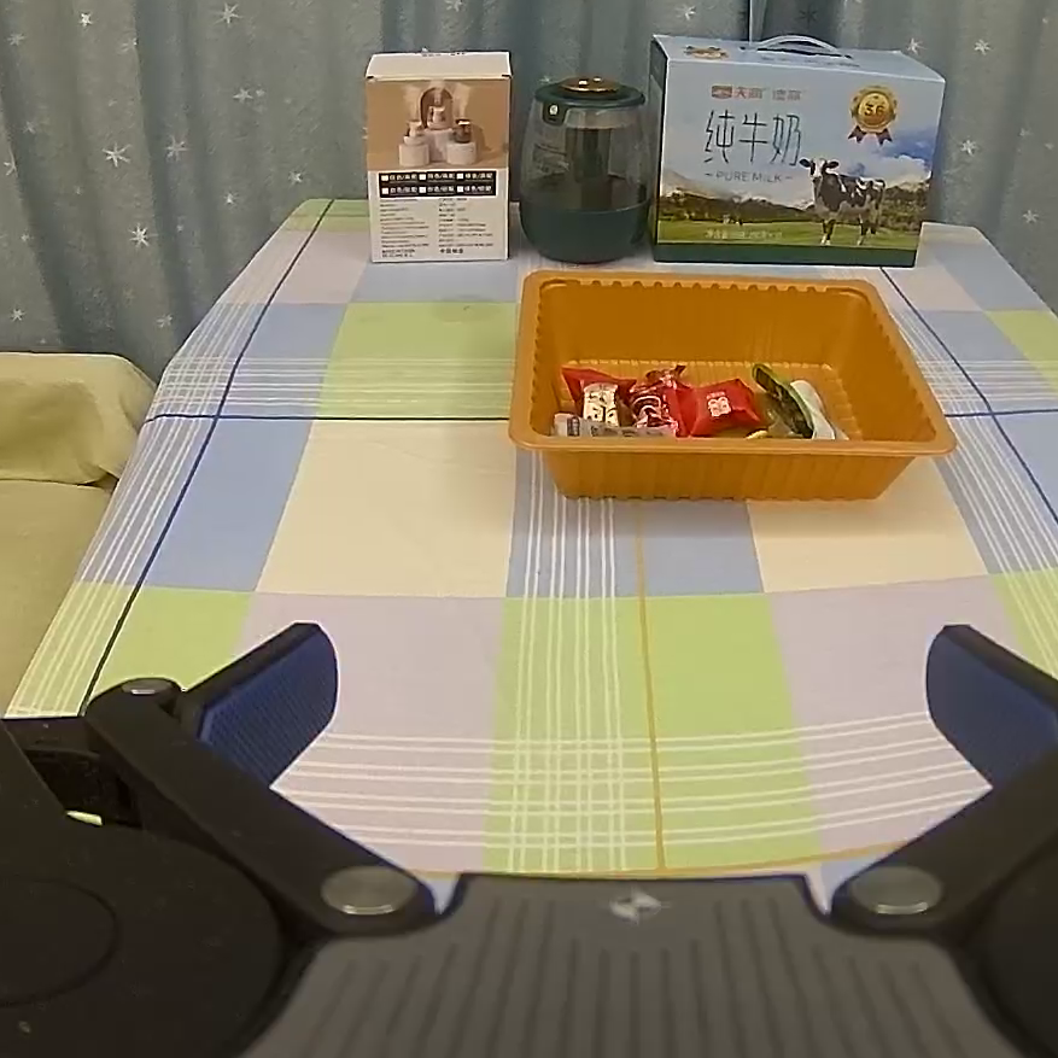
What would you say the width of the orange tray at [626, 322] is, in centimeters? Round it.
27 cm.
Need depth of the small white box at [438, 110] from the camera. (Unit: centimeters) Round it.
77 cm.
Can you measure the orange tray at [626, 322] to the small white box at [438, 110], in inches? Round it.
11 in.
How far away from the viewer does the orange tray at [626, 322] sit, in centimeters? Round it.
69 cm.
